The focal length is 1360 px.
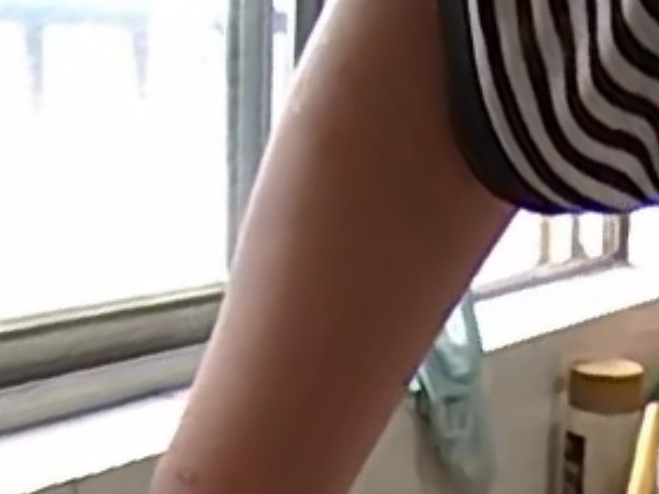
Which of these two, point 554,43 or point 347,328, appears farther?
point 347,328

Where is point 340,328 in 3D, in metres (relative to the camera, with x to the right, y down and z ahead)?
(0.003, 0.023, 0.392)

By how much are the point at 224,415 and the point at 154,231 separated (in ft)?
2.970

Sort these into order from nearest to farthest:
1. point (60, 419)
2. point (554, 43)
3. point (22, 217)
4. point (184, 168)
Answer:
point (554, 43) < point (60, 419) < point (22, 217) < point (184, 168)

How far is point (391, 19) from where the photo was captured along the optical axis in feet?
1.383

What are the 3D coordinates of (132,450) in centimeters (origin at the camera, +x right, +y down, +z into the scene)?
(-14.6, 15.2, 101.1)

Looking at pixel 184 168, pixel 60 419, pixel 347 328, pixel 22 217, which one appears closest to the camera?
pixel 347 328

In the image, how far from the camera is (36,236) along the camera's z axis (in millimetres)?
1145

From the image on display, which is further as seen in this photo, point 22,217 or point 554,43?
point 22,217

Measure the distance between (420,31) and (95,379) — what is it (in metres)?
0.642

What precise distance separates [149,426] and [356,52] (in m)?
0.649

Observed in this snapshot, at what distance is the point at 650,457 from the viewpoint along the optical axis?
1.139 metres

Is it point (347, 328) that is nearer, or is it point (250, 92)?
point (347, 328)

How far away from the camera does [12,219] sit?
3.659 ft

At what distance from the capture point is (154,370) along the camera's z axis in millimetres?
1054

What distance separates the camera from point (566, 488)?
1350mm

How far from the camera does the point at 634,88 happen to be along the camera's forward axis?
33.1 cm

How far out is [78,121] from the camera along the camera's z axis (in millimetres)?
1102

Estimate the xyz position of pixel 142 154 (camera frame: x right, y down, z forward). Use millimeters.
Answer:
(-165, -82, 1202)

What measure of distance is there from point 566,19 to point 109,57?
81.0 cm

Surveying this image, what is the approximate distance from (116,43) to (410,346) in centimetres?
78.0

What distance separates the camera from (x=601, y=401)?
53.08 inches

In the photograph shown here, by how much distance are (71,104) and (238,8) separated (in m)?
0.166
